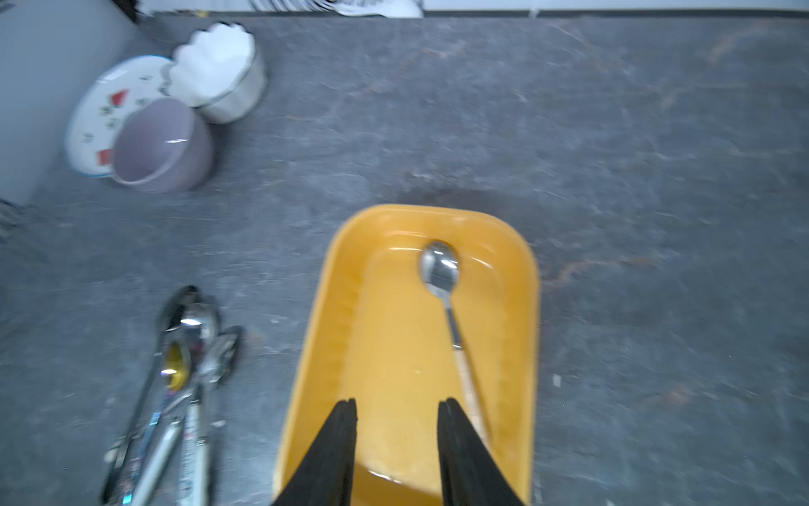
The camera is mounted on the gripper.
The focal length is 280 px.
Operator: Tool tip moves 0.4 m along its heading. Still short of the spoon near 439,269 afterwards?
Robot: no
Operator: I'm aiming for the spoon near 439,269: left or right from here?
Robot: Right.
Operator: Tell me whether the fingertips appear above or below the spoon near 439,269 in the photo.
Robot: Below.
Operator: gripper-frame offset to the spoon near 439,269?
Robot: Right 0.039 m; down 0.044 m; forward 0.168 m.
